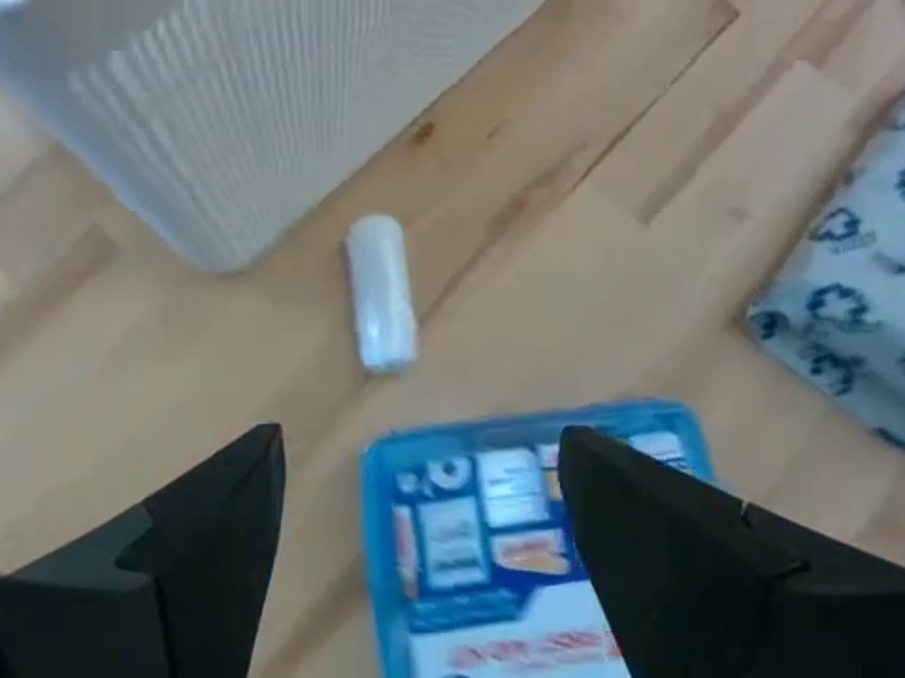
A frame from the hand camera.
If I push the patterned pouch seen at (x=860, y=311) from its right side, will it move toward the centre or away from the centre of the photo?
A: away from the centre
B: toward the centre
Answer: B
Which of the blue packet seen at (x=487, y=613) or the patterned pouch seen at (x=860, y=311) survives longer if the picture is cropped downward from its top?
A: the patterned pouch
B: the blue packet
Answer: B
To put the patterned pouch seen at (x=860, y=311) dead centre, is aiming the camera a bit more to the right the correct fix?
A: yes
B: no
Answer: A
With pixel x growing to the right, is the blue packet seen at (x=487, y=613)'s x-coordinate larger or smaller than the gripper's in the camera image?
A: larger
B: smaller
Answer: A
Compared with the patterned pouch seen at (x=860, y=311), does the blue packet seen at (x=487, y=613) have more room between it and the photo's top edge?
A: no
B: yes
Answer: B
